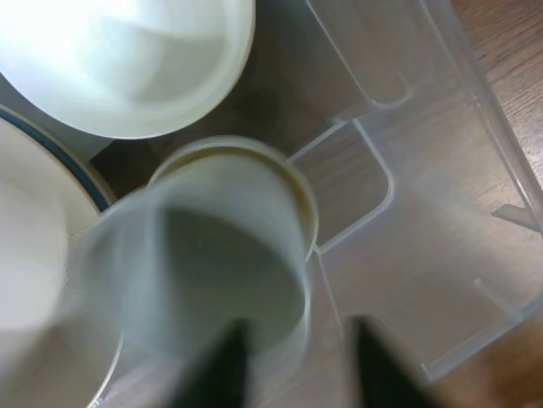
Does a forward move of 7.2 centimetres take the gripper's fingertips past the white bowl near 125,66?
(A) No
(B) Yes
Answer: (A) No
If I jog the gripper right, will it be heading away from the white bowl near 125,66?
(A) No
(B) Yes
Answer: (B) Yes
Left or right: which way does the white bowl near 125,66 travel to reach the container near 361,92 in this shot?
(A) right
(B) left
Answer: (A) right
